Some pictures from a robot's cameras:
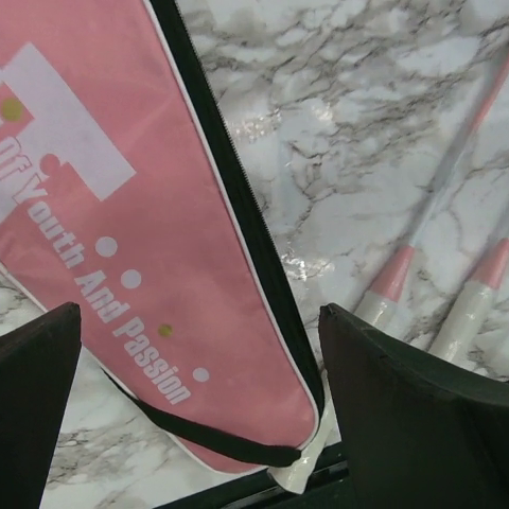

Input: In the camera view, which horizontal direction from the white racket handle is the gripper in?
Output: left
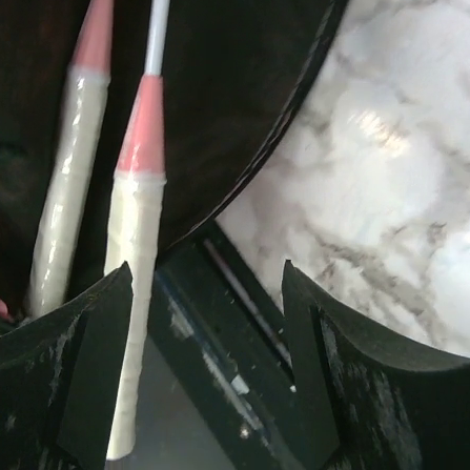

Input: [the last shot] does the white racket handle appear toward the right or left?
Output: left
